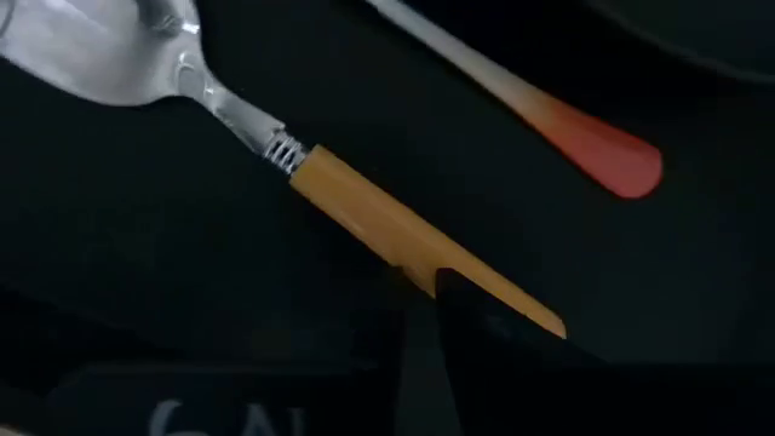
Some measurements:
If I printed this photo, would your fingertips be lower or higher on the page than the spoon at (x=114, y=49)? lower
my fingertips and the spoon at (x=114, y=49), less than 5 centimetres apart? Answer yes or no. no
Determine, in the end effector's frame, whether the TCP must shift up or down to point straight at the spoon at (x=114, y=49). up
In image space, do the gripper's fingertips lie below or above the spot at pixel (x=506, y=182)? below
